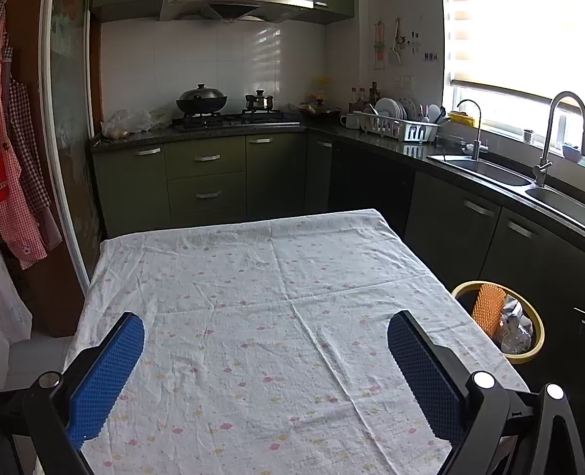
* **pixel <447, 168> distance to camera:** 96.6 centimeters
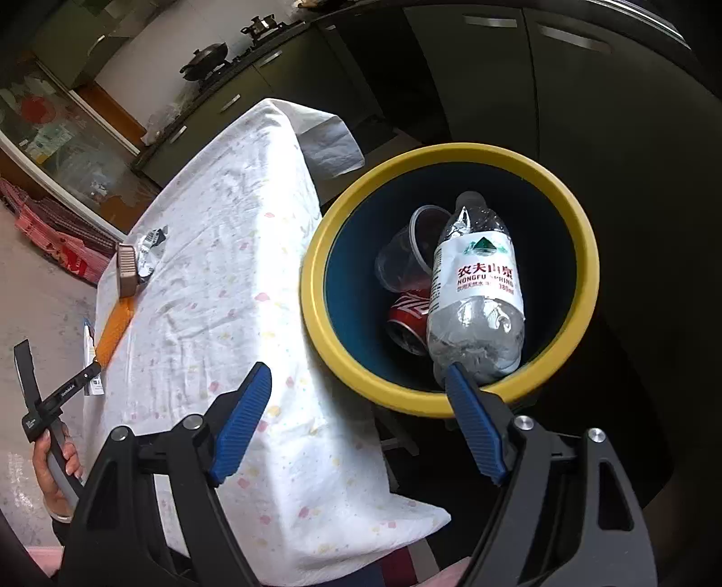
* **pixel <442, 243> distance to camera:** 20.6 centimeters
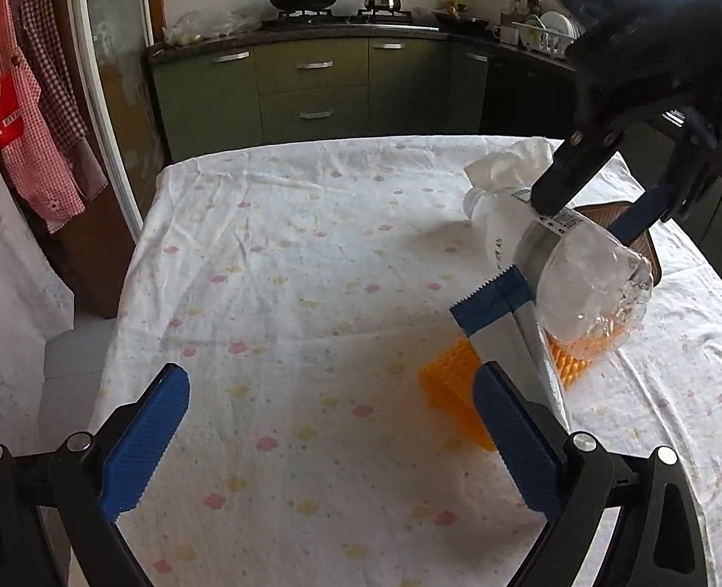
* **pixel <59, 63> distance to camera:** 44.0 centimeters
